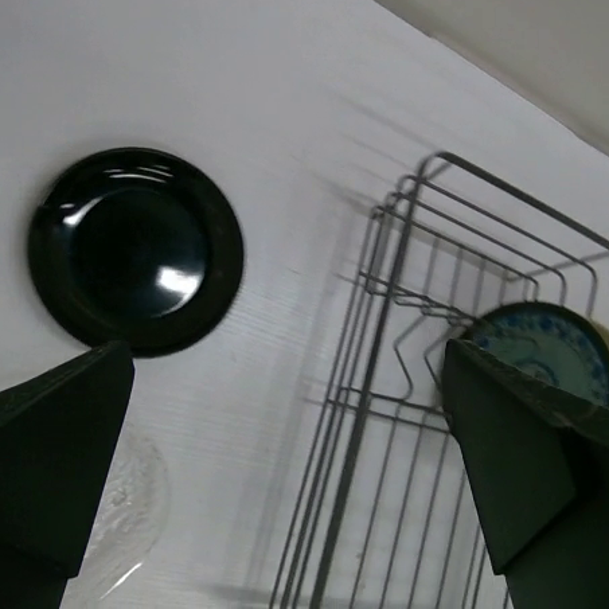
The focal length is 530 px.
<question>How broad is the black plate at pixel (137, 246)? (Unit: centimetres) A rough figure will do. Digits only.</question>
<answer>15</answer>
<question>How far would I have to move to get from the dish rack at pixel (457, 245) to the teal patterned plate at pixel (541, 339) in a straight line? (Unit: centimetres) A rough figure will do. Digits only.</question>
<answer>12</answer>
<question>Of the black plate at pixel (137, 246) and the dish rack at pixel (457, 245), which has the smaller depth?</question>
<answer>black plate</answer>
